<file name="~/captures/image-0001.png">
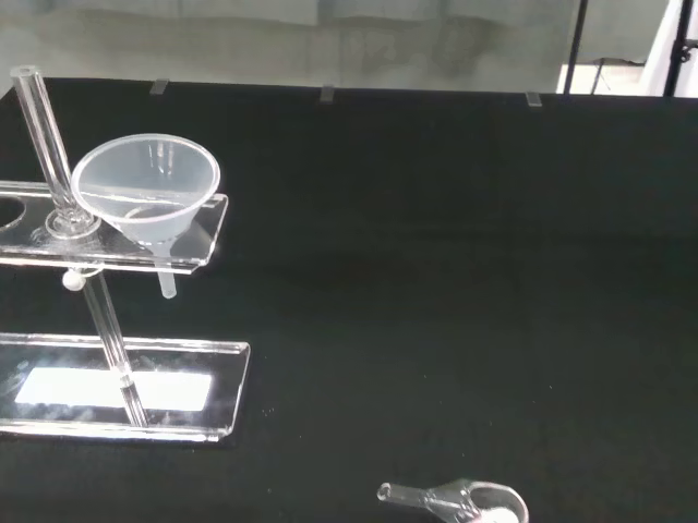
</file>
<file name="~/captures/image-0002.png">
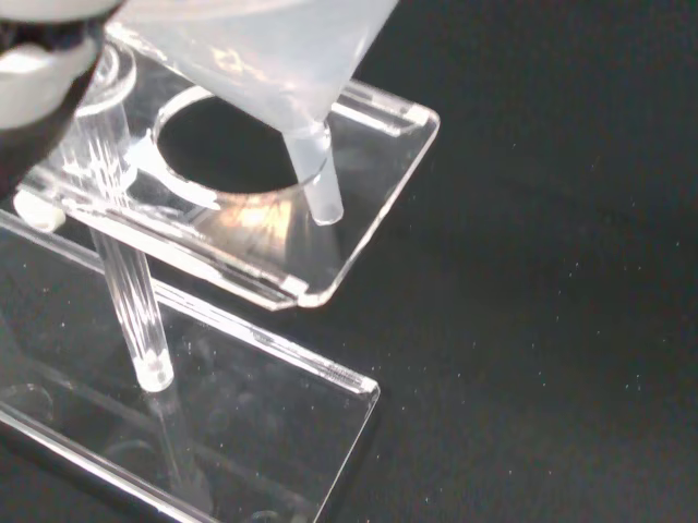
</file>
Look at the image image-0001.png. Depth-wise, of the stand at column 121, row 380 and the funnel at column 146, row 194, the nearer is the funnel.
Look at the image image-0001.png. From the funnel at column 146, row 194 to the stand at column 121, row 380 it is 179 millimetres.
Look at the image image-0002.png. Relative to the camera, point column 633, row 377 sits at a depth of 351 millimetres.
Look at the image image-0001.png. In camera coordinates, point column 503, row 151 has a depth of 860 millimetres.
